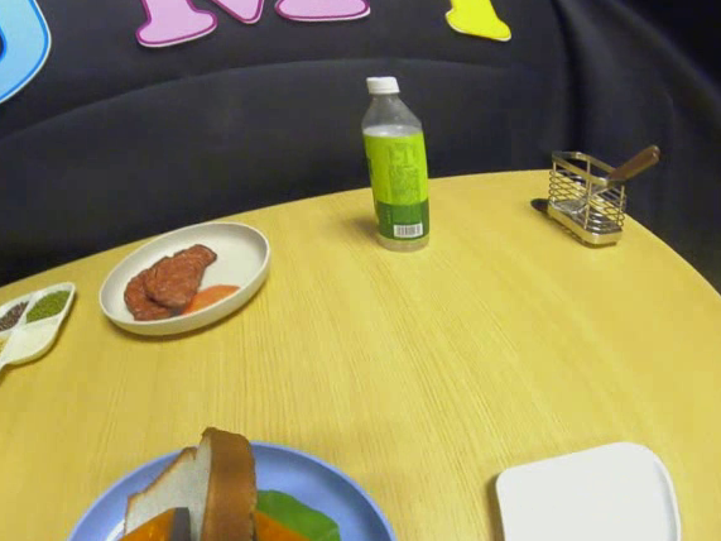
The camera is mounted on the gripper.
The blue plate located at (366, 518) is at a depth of 0.192 metres.
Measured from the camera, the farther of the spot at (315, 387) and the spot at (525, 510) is the spot at (315, 387).
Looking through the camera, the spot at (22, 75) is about 0.396 metres away.
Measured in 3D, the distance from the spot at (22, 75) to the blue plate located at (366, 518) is 0.722 metres.
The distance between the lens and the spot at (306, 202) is 0.618 metres.
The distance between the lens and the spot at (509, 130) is 0.735 metres.
